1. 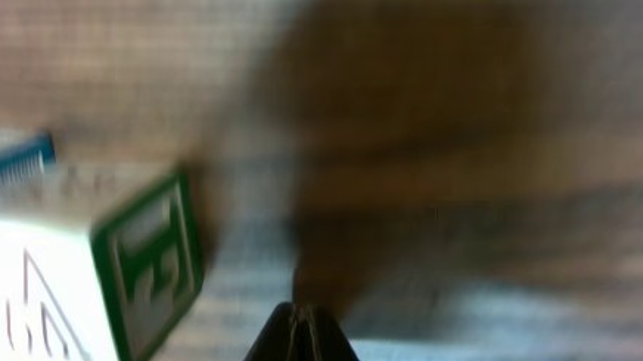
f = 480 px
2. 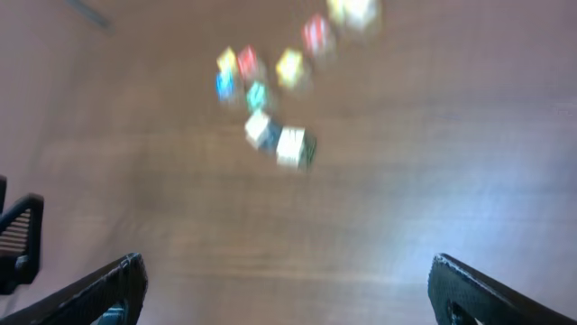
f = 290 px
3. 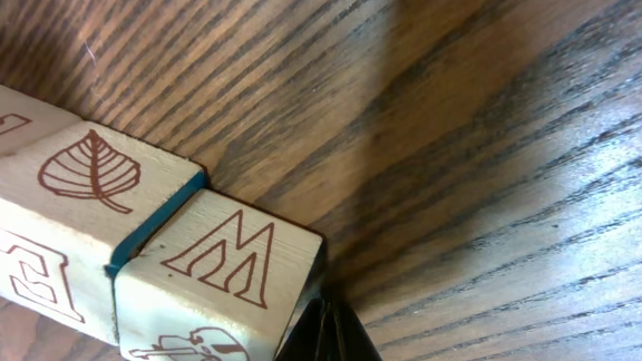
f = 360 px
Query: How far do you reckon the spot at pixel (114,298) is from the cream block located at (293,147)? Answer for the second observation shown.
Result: 25.5 cm.
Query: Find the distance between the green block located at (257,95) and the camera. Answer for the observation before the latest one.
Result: 37.9 cm.
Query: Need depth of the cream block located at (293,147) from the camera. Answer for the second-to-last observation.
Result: 32.1 cm.
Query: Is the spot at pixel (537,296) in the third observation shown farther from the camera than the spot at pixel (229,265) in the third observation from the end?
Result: No.
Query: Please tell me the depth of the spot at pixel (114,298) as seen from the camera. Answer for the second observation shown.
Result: 7.8 cm.
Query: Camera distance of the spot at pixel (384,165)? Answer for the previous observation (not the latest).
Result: 29.2 cm.
